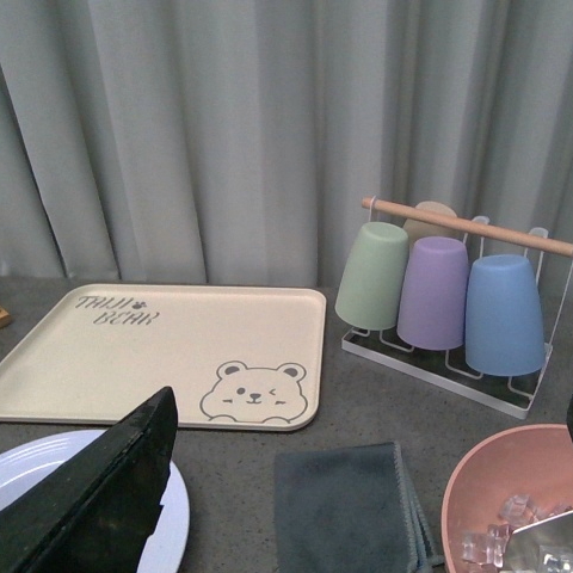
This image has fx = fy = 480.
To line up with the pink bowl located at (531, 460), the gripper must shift right.
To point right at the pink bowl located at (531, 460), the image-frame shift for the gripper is down.
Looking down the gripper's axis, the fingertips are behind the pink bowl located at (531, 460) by 0.178 m.
